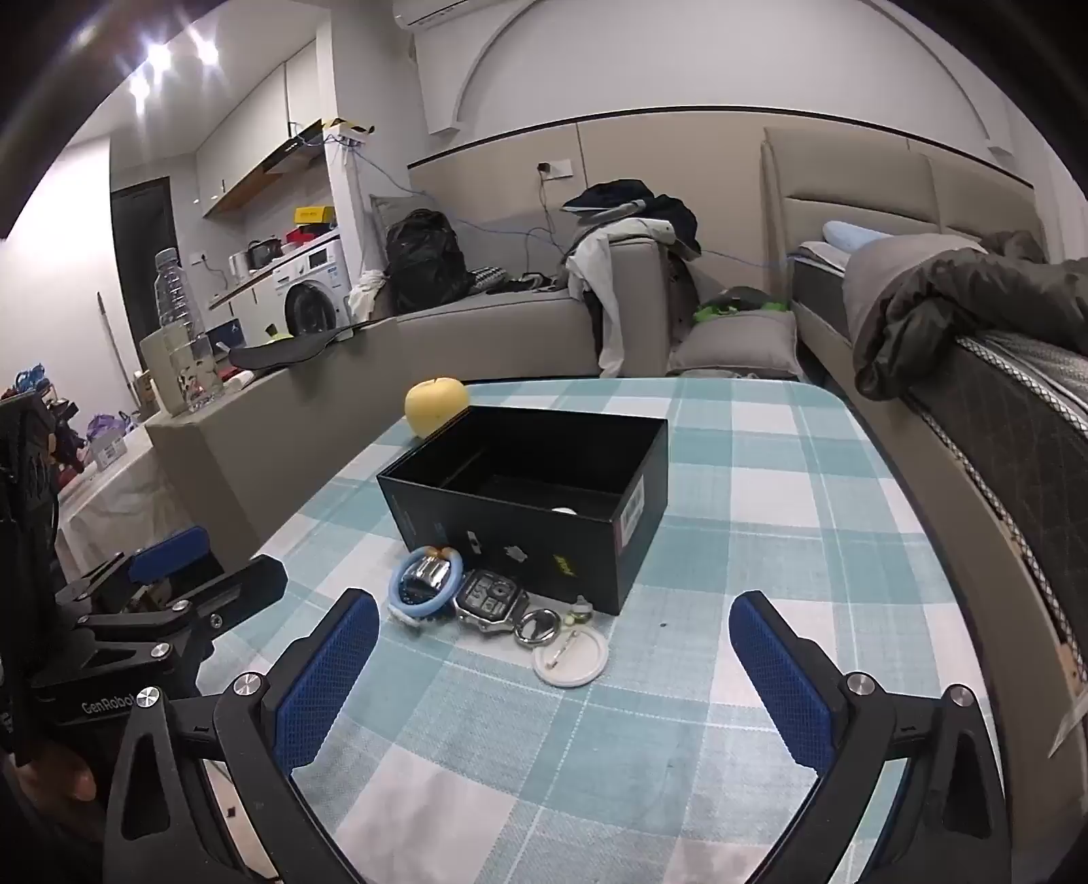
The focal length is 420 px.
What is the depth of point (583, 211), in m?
1.328
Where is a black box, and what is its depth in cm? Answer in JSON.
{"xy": [504, 508], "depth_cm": 23.0}
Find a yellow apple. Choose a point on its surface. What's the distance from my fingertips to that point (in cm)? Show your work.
Where the fingertips would meet: at (559, 587), depth ~ 12.9 cm
Yellow apple: at (436, 400), depth ~ 43.3 cm
Forward = object depth - fingertip depth = 43.3 - 12.9 = 30.4 cm
Right of the fingertips ~ -13.0 cm
Down from the fingertips ~ -11.2 cm
Straight-line distance = sqrt(forward**2 + right**2 + down**2) = sqrt(30.4**2 + (-13.0)**2 + (-11.2)**2) = 34.9 cm
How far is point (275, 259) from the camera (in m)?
1.868
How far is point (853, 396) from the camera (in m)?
0.881
